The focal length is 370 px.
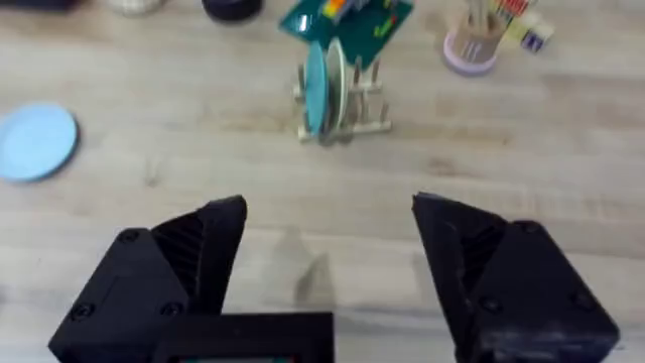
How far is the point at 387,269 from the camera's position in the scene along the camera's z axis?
44.4cm

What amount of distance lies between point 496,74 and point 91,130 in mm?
587

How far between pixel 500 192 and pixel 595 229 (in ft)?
0.40

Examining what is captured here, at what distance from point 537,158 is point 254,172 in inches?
15.02

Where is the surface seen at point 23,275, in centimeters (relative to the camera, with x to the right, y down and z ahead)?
(-36.2, 11.9, 43.9)

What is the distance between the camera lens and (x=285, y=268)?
0.44 meters

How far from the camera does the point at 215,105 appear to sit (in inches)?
20.69

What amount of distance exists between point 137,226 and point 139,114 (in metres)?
0.16

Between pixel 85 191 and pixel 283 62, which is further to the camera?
pixel 283 62

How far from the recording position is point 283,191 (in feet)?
1.57

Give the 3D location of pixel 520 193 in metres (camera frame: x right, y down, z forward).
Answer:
(0.252, 0.022, 0.480)

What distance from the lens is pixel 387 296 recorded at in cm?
43.3

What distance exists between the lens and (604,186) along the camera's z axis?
1.589ft

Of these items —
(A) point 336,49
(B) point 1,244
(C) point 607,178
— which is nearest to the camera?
(A) point 336,49

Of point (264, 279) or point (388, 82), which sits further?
point (388, 82)

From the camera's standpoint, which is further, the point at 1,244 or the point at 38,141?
the point at 38,141

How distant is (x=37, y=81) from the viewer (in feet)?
1.77

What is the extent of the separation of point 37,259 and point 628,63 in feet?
2.83

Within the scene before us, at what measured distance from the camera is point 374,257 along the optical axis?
44.9 cm

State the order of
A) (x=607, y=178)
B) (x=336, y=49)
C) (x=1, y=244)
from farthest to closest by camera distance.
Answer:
(x=607, y=178), (x=1, y=244), (x=336, y=49)

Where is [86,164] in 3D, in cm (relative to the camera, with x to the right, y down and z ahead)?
(-32.1, -1.5, 49.1)

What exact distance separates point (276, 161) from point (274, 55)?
0.579 ft

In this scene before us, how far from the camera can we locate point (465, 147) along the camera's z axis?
504 mm
